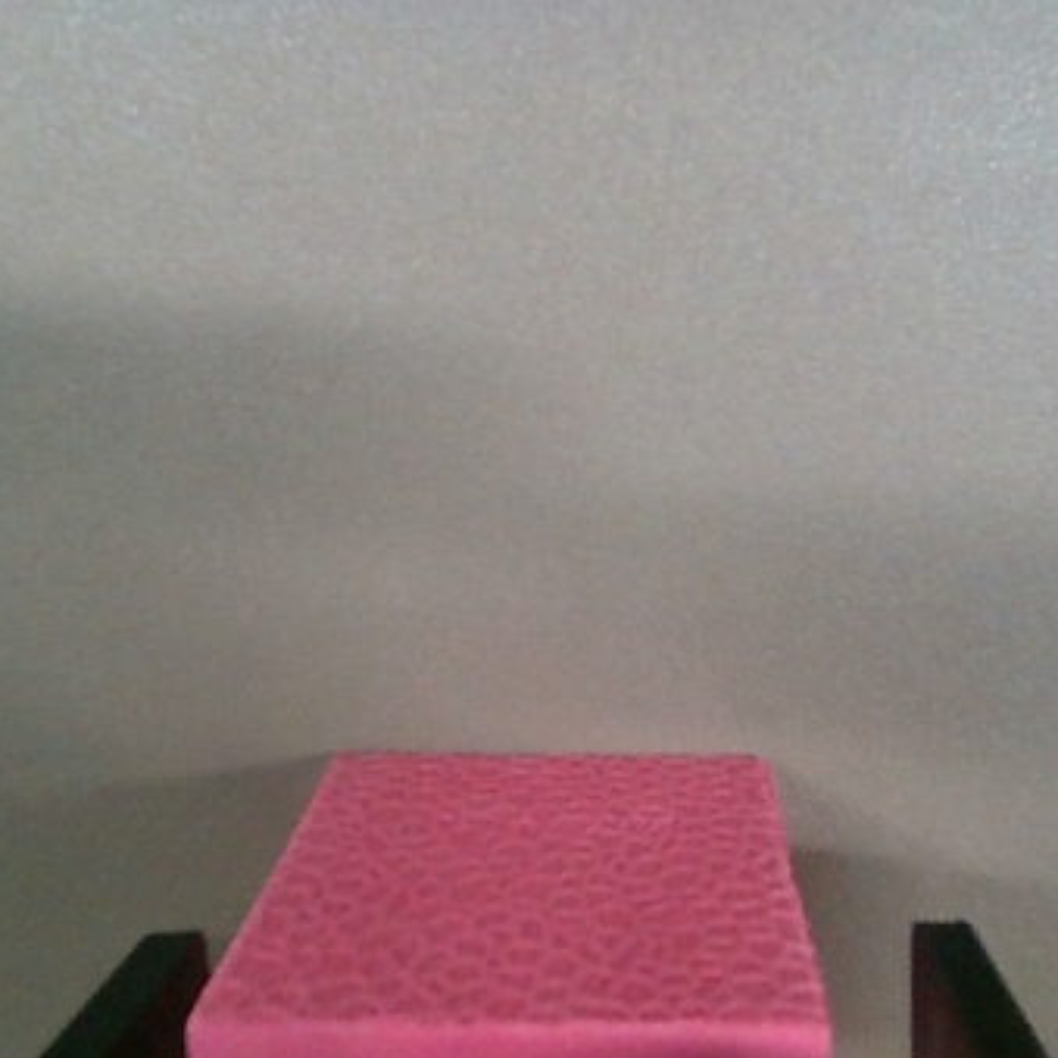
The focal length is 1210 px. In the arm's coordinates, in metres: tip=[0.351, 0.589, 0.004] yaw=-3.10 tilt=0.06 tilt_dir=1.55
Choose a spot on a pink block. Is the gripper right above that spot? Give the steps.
Pink block: pixel (516, 1012)
Going straight down, the gripper lands at: (564, 943)
Offset right in the picture ≈ -0.002 m
Offset up in the picture ≈ 0.021 m (as if seen from straight overhead; perspective puts the point's pixel below the landing spot)
Picture right, in the arm's axes = (cos(yaw), sin(yaw)) = (cos(-3.10), sin(-3.10)) = (-0.999, -0.042)
Picture up, in the arm's axes = (-sin(yaw), cos(yaw)) = (0.042, -0.999)
Move = offset right × picture right + offset up × picture up = -0.002 × (-0.999, -0.042) + 0.021 × (0.042, -0.999) = (0.003, -0.021) m
New position = tip + move = (0.351, 0.589) + (0.003, -0.021) = (0.354, 0.568) m
Distance to move = √(0.003² + (-0.021)²) = 0.021 m
Lined up (within 0.02 m)? 0.021 ≥ 0.02, so no
